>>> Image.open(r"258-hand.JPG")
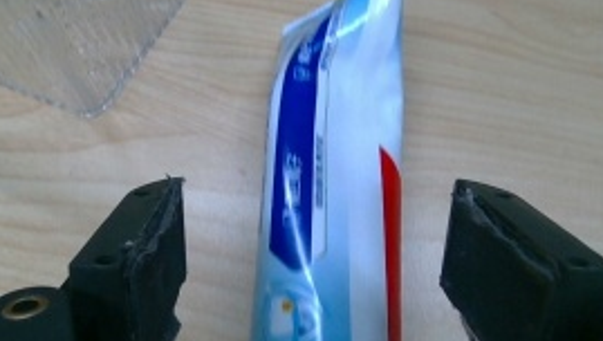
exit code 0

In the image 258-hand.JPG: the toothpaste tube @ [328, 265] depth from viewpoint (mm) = 119
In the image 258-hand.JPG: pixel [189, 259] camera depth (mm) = 156
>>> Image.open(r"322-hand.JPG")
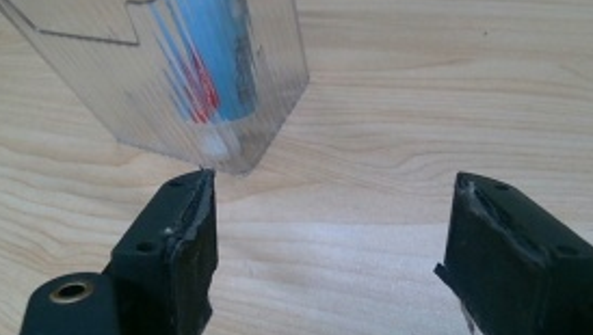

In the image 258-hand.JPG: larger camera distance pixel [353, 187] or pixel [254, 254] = pixel [254, 254]
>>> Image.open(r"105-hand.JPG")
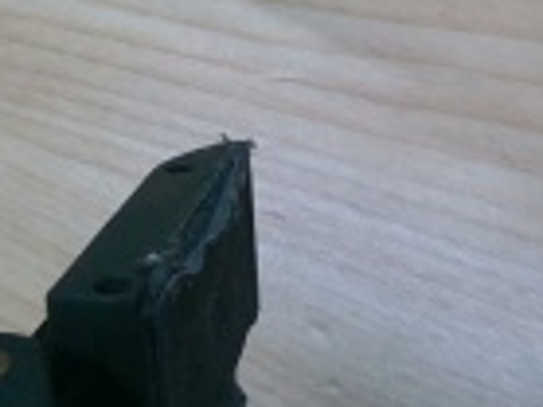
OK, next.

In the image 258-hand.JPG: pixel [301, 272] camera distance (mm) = 117
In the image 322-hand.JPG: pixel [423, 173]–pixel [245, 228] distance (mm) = 87
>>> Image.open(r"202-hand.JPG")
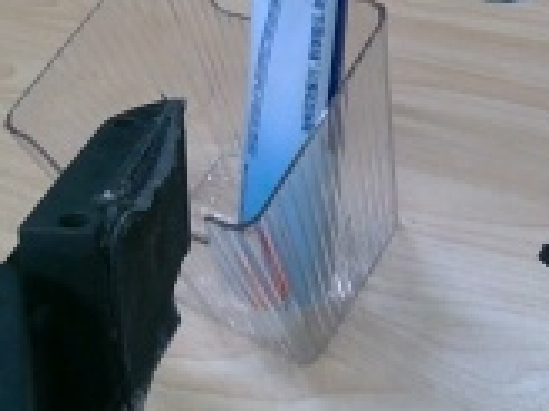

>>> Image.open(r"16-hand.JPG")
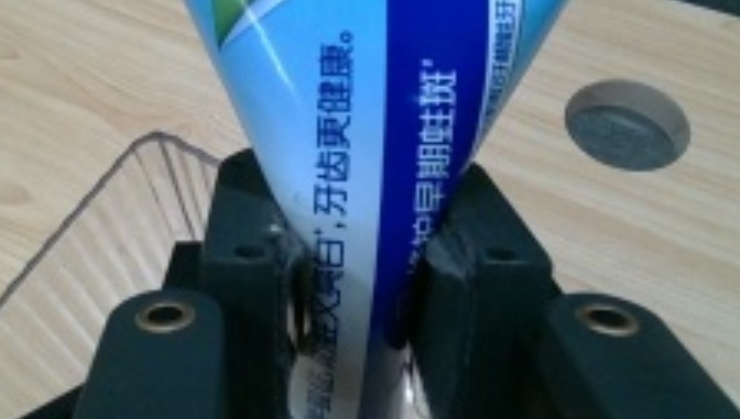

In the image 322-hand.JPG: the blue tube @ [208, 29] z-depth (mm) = 186
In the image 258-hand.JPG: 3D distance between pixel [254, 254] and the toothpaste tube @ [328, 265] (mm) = 45
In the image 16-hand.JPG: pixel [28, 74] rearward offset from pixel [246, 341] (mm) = 256
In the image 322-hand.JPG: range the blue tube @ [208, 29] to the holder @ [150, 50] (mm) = 24
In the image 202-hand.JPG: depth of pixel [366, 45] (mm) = 223
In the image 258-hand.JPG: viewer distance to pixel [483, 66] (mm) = 200
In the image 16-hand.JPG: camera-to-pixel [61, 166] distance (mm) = 302
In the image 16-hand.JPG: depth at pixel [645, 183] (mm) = 299
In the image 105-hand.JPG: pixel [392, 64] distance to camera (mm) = 153
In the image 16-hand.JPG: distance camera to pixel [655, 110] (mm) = 320
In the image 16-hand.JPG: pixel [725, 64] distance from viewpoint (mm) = 333
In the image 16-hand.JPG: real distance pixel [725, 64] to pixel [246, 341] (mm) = 317
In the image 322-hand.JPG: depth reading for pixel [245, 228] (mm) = 223
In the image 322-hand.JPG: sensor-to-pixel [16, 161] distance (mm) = 296
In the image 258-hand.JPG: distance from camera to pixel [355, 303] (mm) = 117
